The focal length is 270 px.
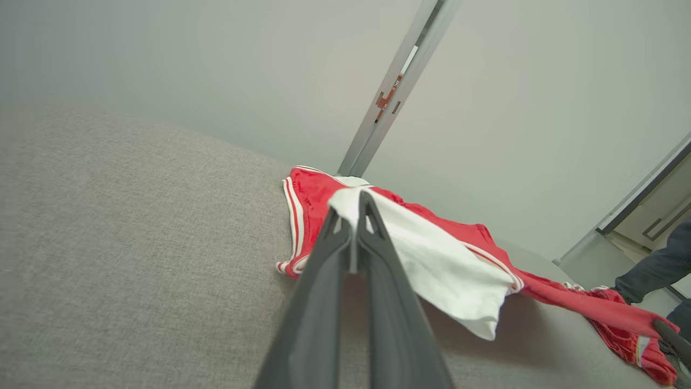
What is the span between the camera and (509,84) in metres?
0.690

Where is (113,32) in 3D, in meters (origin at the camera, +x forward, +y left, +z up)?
(0.545, 0.508, 0.335)

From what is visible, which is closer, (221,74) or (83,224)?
(83,224)

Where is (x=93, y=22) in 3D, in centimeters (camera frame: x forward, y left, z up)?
(53.2, 54.5, 35.2)

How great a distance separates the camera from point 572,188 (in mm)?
886

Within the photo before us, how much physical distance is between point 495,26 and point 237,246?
2.423 ft

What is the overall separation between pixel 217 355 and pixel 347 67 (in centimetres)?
61.5

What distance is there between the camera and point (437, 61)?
2.119 ft

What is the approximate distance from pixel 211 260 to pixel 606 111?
1092mm

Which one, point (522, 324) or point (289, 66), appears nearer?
point (522, 324)

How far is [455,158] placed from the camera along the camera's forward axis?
78.6 centimetres

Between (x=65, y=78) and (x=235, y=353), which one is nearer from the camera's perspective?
(x=235, y=353)

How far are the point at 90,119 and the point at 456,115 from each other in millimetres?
753

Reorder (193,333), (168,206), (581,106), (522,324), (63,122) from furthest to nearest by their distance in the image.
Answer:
1. (581,106)
2. (522,324)
3. (63,122)
4. (168,206)
5. (193,333)

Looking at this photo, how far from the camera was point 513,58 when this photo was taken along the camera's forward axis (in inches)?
25.92

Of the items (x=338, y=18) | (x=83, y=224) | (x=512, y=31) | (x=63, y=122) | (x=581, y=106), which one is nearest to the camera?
(x=83, y=224)

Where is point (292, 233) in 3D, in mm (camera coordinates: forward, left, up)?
(282, 56, -51)

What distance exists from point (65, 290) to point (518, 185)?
1030mm

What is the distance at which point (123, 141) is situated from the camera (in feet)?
0.973

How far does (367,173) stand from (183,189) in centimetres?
56.7

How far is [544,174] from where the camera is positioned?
2.777 feet

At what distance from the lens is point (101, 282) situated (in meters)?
0.170

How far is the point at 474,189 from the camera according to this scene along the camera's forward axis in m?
0.851
